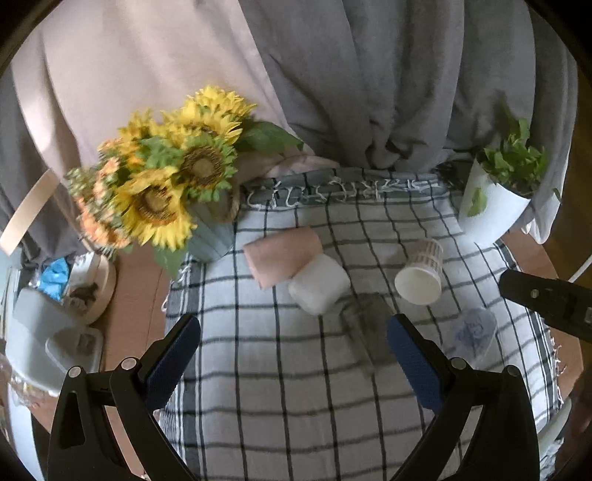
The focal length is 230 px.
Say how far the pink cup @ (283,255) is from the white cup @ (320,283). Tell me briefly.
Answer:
approx 6.7 centimeters
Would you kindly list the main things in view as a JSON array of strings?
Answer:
["checked cloth", "table", "cups", "vase of flowers", "potted plant", "curtains", "gripper fingers"]
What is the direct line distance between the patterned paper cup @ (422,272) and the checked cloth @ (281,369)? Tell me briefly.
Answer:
Looks like 23.0 centimeters.
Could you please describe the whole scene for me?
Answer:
A table covered with a checked cloth stands in front of grey and pale curtains, with several cups lying on it. A vase of sunflowers and other blooms is at the back left, and a leafy plant in a white pot is at the back right. Dark gripper fingers reach in from the bottom of the view.
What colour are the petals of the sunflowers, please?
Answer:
Bright yellow
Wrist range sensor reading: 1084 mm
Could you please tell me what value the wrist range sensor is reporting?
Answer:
The wrist range sensor is reporting 1084 mm.
